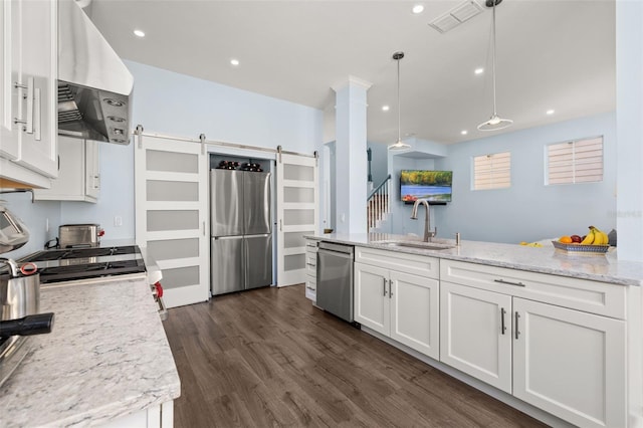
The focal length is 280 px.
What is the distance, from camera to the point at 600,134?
543 centimetres

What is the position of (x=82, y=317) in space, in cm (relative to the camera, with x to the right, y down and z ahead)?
(-83, 36, 97)

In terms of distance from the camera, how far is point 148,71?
136 inches

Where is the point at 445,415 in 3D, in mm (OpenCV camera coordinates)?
(751, 1219, 1695)

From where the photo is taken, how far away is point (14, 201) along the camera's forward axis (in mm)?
1753

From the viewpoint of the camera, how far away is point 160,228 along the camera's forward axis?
3.52m

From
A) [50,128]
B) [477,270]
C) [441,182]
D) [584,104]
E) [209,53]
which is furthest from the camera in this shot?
[441,182]

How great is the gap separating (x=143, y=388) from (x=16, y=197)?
2040 mm

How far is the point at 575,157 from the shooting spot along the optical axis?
5777 millimetres

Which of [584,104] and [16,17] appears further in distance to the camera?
[584,104]

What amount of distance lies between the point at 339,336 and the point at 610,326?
78.1 inches

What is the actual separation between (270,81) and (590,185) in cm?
632

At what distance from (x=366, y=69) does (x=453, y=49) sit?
3.34 feet

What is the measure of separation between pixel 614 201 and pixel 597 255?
4992 millimetres

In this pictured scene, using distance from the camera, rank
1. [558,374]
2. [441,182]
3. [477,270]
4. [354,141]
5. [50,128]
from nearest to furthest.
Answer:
1. [50,128]
2. [558,374]
3. [477,270]
4. [354,141]
5. [441,182]

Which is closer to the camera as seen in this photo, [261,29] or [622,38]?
[622,38]

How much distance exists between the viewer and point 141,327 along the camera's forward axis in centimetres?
89

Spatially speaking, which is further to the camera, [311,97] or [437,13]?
[311,97]

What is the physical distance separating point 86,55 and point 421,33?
116 inches

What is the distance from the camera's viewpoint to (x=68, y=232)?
8.64 feet

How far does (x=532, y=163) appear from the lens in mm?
6305

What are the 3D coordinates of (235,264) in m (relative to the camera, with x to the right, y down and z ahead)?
(-1.28, 0.75, 4.16)

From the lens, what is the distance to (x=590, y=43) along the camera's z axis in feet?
10.2
